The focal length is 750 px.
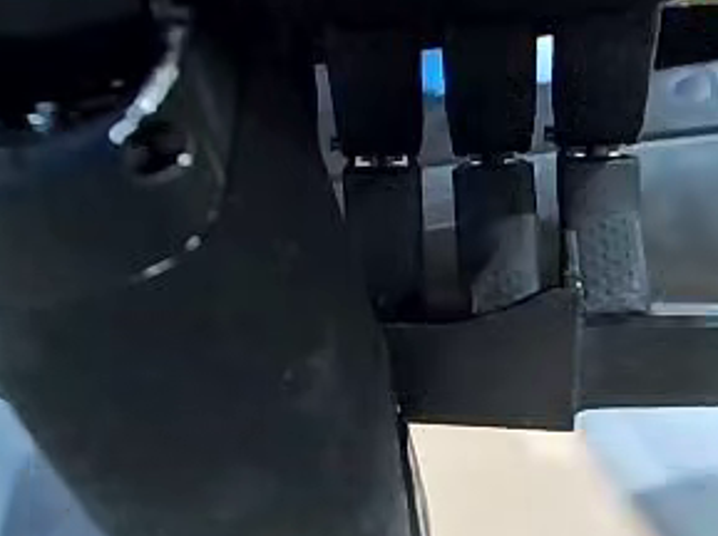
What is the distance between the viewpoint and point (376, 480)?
3.34 inches

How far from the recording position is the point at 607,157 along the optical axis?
0.371ft

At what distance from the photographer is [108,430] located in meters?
0.07

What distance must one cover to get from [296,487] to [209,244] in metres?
0.03

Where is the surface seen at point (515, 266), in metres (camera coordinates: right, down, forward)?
(0.023, 0.000, 0.106)

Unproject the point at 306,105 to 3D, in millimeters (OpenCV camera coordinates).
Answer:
(-5, -15, 70)

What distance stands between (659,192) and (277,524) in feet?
0.39

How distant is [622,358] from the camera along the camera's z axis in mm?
109

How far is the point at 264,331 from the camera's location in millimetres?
67

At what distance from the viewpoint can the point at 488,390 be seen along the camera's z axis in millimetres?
103

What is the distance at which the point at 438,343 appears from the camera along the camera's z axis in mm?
99

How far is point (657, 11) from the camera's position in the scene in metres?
0.10

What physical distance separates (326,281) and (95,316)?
20 mm

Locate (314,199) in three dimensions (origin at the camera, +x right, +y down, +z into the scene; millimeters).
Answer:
(-4, -6, 69)

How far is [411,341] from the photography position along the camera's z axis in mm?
99

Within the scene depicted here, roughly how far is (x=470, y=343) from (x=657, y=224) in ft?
0.24

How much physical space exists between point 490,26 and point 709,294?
2.87 inches
